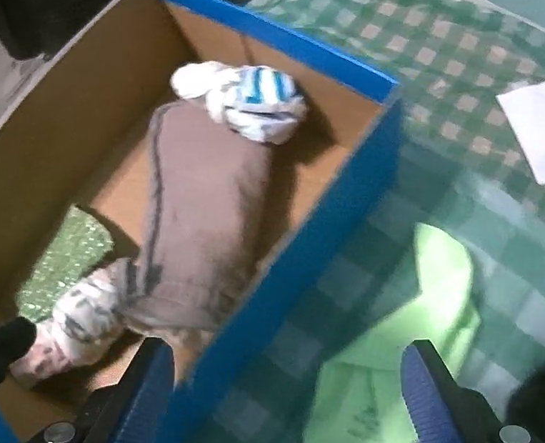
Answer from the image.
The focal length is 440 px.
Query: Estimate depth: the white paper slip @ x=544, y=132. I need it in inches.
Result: 24.4in
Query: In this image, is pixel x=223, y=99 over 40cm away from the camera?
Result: no
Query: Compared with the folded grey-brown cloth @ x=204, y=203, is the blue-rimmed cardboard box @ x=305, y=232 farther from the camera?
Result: no
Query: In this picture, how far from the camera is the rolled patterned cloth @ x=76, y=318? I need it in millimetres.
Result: 272mm
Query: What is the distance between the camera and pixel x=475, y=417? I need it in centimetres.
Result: 7.8cm
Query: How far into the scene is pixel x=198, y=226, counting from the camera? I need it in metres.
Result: 0.278m
